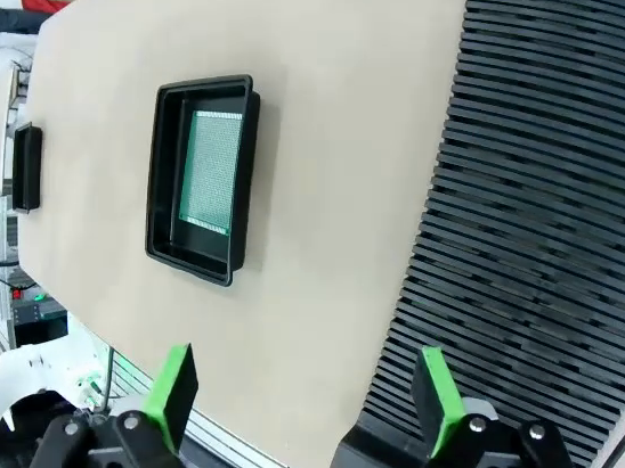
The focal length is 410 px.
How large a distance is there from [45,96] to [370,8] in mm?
716

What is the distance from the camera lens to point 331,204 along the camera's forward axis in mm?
331

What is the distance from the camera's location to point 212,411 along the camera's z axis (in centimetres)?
43.0

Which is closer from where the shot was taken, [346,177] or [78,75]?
[346,177]

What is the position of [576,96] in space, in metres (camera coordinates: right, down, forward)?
(0.163, -0.086, 0.205)

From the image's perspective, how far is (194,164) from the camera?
0.417 m

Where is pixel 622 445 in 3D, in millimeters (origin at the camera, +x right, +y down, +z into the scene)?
(220, 147, 197)

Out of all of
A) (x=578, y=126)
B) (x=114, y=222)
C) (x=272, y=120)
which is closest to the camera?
(x=578, y=126)

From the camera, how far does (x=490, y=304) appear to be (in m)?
0.244

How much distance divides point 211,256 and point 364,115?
210 mm

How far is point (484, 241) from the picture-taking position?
24.4 cm

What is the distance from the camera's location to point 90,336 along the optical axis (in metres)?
0.847

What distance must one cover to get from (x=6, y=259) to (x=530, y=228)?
1.958 m

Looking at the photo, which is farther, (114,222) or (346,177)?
(114,222)

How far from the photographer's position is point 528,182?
227 mm

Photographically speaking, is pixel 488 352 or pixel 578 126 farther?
pixel 488 352

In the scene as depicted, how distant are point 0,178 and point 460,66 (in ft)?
5.980

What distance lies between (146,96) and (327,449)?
1.495ft

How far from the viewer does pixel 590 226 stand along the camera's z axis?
8.13 inches

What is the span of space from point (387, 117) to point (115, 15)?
1.592 ft

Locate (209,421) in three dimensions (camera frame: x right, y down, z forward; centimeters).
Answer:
(-18.0, 33.0, 64.6)

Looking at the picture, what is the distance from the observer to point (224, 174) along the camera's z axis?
392 mm

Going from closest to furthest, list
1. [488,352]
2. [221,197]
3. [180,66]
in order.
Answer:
[488,352] < [221,197] < [180,66]
